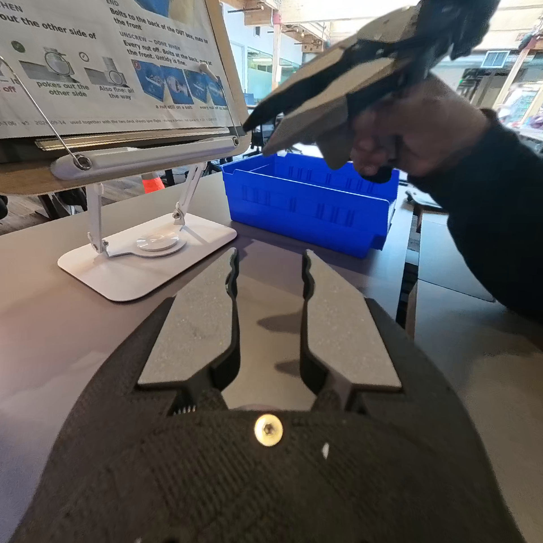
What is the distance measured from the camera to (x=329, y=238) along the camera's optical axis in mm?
376

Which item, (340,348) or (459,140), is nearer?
(340,348)

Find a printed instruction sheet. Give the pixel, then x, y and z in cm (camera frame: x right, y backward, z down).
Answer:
(88, 64), at (-15.7, -19.5, -17.7)

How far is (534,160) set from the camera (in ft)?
0.654

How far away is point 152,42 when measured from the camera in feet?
0.777

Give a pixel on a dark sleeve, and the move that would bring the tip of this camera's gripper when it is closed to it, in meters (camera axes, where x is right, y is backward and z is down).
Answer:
(484, 205), offset (0.209, -0.070, -0.049)

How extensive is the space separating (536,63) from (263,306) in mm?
8228

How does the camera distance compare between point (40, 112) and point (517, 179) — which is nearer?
point (40, 112)

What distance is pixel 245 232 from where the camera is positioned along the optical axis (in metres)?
0.424

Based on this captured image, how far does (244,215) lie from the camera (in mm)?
436

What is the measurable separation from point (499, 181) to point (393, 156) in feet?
0.315

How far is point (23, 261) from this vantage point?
317 millimetres

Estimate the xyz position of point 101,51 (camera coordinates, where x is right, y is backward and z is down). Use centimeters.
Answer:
(-15.1, -20.2, -19.6)

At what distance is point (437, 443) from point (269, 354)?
7.17 inches

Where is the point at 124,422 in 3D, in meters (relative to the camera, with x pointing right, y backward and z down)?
(-0.035, -0.054, 0.036)

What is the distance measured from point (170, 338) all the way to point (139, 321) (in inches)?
8.05

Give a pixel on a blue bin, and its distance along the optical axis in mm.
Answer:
(308, 205), 358 mm

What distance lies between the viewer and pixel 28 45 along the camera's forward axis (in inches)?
6.58

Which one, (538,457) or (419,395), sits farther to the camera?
(538,457)

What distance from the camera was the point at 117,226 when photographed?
1.356 ft
